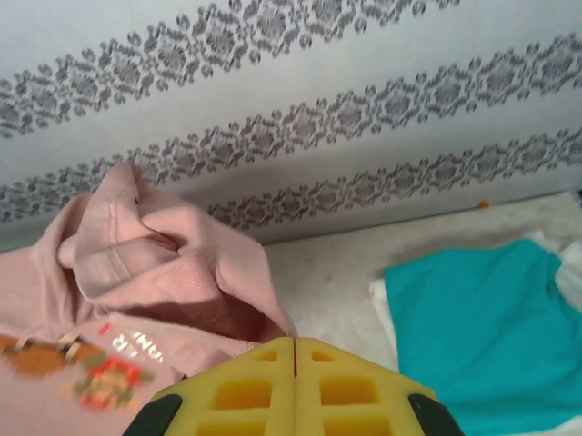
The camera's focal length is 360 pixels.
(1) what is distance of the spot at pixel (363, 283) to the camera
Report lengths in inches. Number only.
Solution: 20.8
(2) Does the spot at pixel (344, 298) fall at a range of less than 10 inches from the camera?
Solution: No.
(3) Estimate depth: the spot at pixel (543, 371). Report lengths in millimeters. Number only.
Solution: 340
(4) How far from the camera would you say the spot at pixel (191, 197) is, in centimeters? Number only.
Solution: 56.4
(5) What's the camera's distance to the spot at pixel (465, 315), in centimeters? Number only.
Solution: 39.5
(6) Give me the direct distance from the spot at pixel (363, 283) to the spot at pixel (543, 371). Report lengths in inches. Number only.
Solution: 9.4
